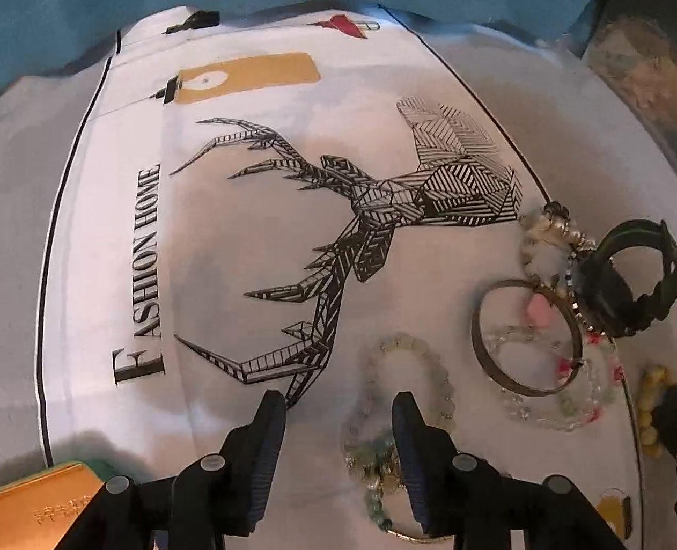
The distance from the camera to point (300,212) is 16.1 centimeters.
Of the two, point (390,447) and point (268,161), the farther is point (268,161).
The Euclidean distance from point (390,447) to point (559,526) measures 8.0 centimeters.
From the lens, point (226,81) is about 21.1 centimeters away.
